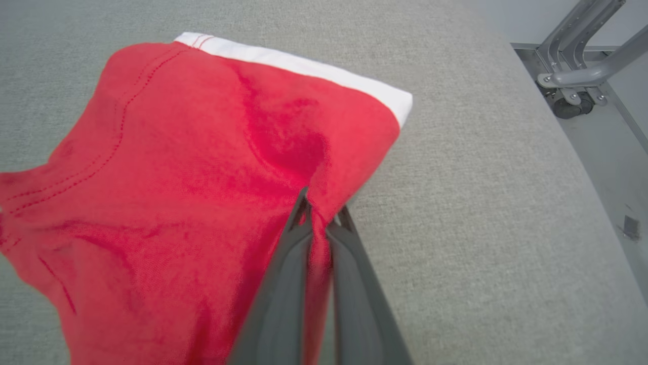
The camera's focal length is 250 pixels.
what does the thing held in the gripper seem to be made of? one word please fabric
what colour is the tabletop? the tabletop is grey.
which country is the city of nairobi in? nairobi is in kenya.
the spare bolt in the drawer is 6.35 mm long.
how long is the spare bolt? 6.35 mm
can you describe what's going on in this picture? a gripper is pinching a piece of red cloth with a white band along one edge, and the cloth is draped over a grey table. past the table's edge you can see the floor and part of a metal frame with a wheel.
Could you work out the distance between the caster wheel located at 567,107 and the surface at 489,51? About 23 inches.
